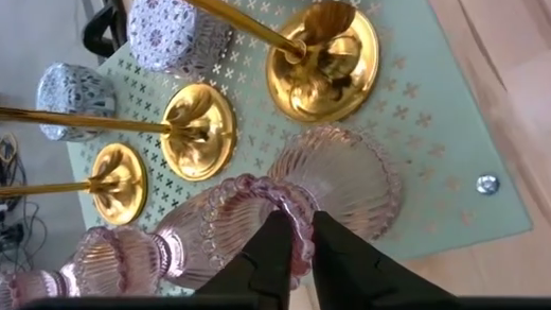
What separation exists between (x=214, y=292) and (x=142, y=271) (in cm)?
12.0

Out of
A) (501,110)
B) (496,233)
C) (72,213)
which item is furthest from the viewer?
(72,213)

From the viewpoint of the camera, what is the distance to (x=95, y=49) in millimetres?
491

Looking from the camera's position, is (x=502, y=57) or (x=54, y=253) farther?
(x=54, y=253)

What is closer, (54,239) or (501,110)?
(501,110)

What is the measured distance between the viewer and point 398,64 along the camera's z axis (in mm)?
169

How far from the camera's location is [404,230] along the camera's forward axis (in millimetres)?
168

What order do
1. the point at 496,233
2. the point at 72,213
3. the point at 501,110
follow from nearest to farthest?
the point at 496,233, the point at 501,110, the point at 72,213

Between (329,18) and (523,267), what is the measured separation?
9.84 inches

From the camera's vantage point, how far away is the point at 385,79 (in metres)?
0.173

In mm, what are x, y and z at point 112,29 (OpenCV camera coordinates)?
(-224, -173, 470)

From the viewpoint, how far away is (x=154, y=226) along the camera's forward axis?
26.0 cm

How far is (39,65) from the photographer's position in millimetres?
2244

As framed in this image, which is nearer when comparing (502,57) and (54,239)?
(502,57)

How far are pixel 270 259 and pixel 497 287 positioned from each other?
0.289 m

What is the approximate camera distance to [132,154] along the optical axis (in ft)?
0.879

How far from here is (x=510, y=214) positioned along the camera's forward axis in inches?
5.80

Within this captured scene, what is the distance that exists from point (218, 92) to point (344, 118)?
0.286 ft

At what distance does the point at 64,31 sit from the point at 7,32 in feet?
2.498

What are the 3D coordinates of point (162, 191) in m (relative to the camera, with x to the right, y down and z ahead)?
(-0.085, 0.028, 0.257)

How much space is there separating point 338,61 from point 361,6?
0.099 feet

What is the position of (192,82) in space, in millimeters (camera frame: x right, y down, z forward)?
(-59, -51, 243)

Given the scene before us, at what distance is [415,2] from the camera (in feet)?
0.541
